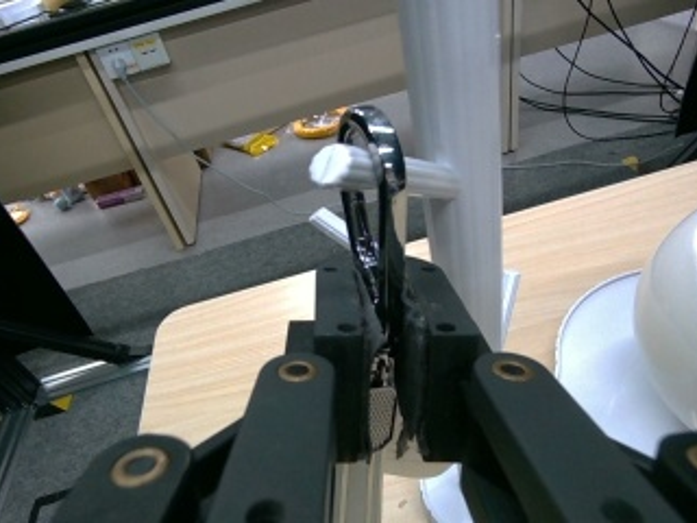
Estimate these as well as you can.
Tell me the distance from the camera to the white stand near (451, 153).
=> Approximately 10.4 centimetres.
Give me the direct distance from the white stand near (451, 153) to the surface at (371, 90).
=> Approximately 145.5 centimetres.
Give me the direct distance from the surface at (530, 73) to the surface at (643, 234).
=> Approximately 195.5 centimetres.
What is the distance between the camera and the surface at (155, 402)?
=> Approximately 32.5 centimetres.
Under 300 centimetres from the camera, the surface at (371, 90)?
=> Yes.
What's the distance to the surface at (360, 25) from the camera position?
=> Approximately 133.7 centimetres.
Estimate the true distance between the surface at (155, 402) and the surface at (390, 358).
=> Approximately 28.8 centimetres.
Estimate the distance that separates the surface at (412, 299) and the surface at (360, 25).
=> Approximately 142.2 centimetres.
